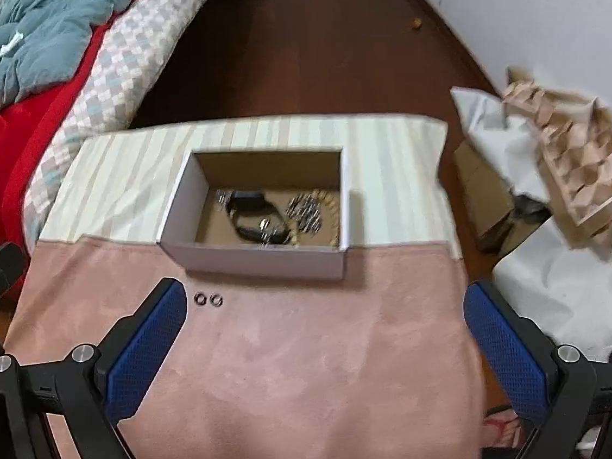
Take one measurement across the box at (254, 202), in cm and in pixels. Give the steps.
Real size ≈ 13.6 cm
Endpoints: (252, 276), (256, 151)
Size in the image = √((256 − 252)² + (276 − 151)²) = 125 px
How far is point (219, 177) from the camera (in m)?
0.395
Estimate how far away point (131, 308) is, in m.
0.315
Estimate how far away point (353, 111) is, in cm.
117.2
